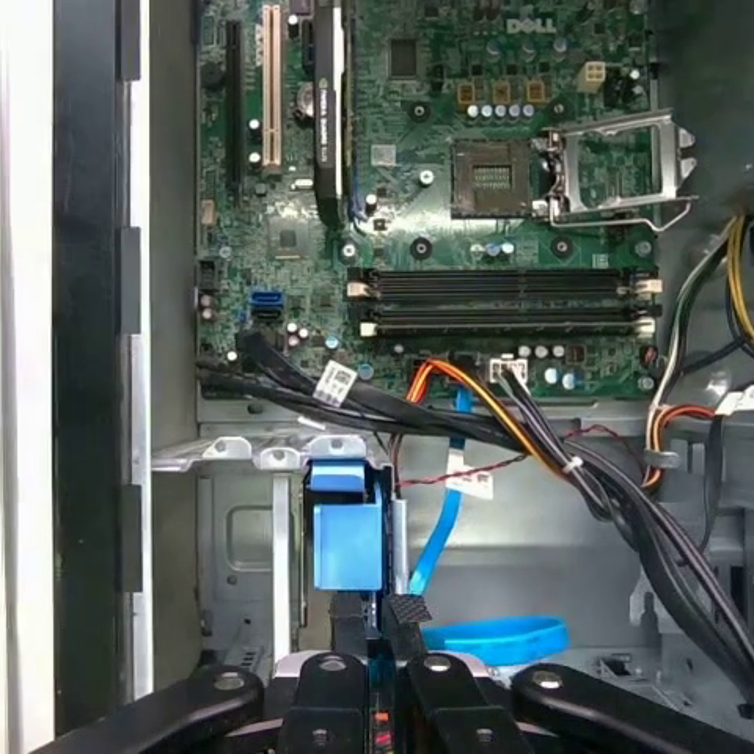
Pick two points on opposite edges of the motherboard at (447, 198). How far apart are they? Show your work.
Actual span: about 22.2 cm
Edges: (200, 198), (624, 198)
Span in the image = 624 - 200 = 424 px
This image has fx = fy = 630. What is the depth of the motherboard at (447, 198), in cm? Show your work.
Distance = focal length * actual span / span in the image = 630 * 22.2 / 424 = 33.0 cm
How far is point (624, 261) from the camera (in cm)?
33.2
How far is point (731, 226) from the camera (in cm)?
32.0
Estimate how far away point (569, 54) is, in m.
0.335
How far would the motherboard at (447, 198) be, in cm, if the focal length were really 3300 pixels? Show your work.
Distance = focal length * actual span / span in the image = 3300 * 22.2 / 424 = 172.8 cm
